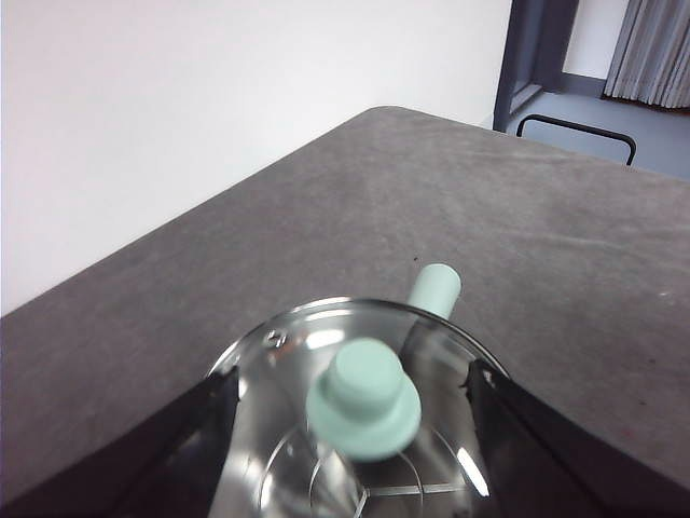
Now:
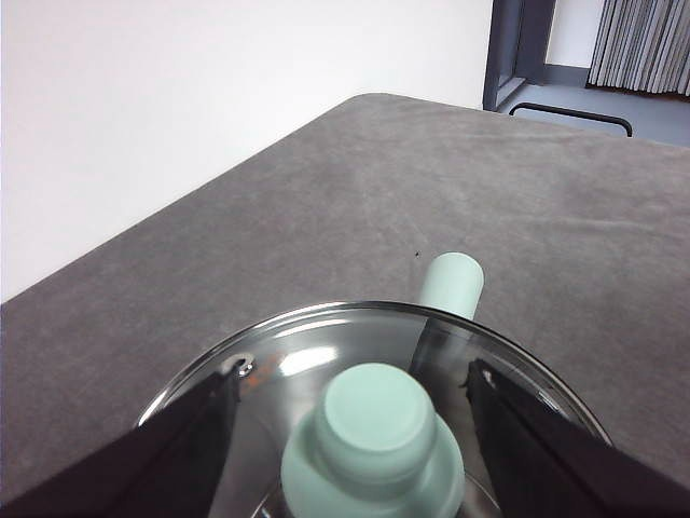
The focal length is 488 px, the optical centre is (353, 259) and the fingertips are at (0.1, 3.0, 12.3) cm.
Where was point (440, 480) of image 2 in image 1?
[403, 413]
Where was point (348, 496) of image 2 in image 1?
[348, 419]
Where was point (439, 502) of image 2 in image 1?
[401, 425]
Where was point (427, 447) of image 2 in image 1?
[395, 392]
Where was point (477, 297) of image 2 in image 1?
[453, 301]
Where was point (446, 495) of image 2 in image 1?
[406, 422]
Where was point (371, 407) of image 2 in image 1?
[363, 366]
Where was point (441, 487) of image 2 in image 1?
[403, 417]
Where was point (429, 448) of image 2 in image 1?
[397, 393]
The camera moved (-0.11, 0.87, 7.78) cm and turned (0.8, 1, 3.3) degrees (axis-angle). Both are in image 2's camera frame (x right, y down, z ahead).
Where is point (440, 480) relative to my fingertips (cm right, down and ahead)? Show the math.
Match in image 1: (403, 413)
Lens distortion: small
Corrected for the turn = (403, 413) rotated by (-0.8, -1, -3.3) degrees = (404, 417)
Disparity in y = 417 − 480 = -63 px
Pixels from centre = 417 − 259 = 158 px
Depth = (focal length × move down − pixels from centre × move ahead) / disparity = (488 × 0.87 − 158 × 7.78) / (-63) = (424.56 − 1229.24) / (-63) = -804.68 / (-63) = 12.8 cm
Right of the camera = (x − centre x) × depth / focal length = (440 − 353) × 12.8 / 488 = 2.3 cm
Down from the camera = (y − centre y) × depth / focal length = (480 − 259) × 12.8 / 488 = 5.8 cm
Offset = (right, down, depth) − fingertips = (2.3, 5.8, 12.8) − (0.1, 3.0, 12.3) = (2.2, 2.8, 0.5) cm
Between the fingers? no
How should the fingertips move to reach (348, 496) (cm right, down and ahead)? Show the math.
Match in image 1: (348, 419)
Lens distortion: small
Corrected for the turn = (348, 419) rotated by (-0.8, -1, -3.3) degrees = (349, 427)
Disparity in y = 427 − 496 = -69 px
Pixels from centre = 427 − 259 = 168 px
Depth = (focal length × move down − pixels from centre × move ahead) / disparity = (488 × 0.87 − 168 × 7.78) / (-69) = (424.56 − 1307.04) / (-69) = -882.48 / (-69) = 12.8 cm
Right of the camera = (x − centre x) × depth / focal length = (348 − 353) × 12.8 / 488 = -0.1 cm
Down from the camera = (y − centre y) × depth / focal length = (496 − 259) × 12.8 / 488 = 6.2 cm
Offset = (right, down, depth) − fingertips = (-0.1, 6.2, 12.8) − (0.1, 3.0, 12.3) = (-0.2, 3.2, 0.5) cm
Between the fingers? no
